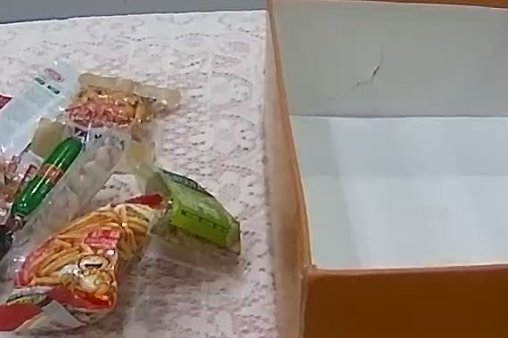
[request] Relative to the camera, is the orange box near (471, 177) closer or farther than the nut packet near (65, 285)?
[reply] farther
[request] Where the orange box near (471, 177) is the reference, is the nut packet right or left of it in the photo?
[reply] left
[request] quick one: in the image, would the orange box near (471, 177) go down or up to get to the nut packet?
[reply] down
